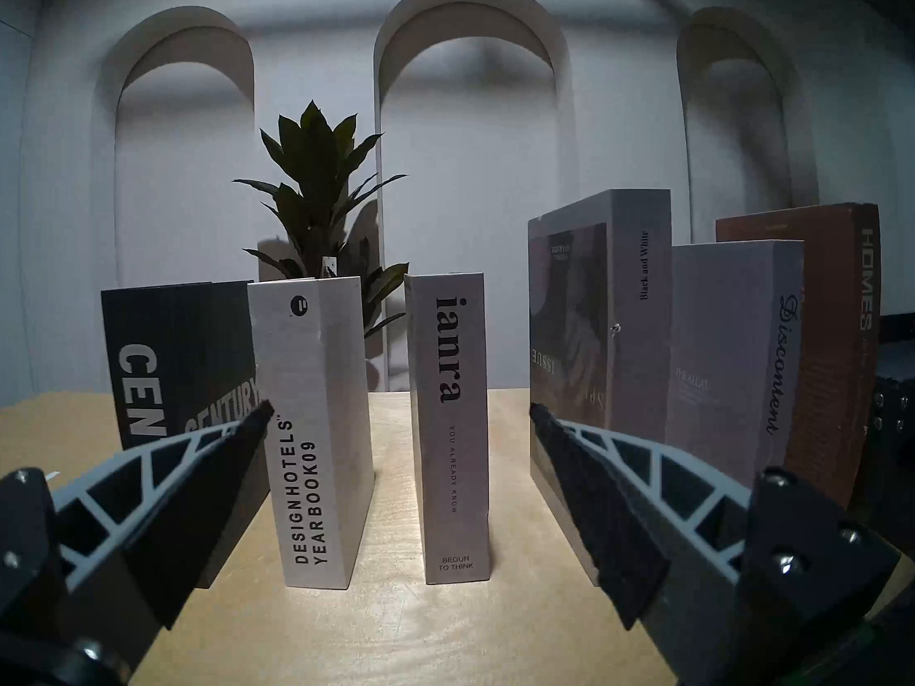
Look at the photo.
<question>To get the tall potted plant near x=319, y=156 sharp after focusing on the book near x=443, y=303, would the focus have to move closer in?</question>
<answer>No</answer>
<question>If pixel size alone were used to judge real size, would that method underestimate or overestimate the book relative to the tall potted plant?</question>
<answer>Overestimate</answer>
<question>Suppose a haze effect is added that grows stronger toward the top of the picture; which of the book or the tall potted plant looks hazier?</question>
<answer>The tall potted plant</answer>
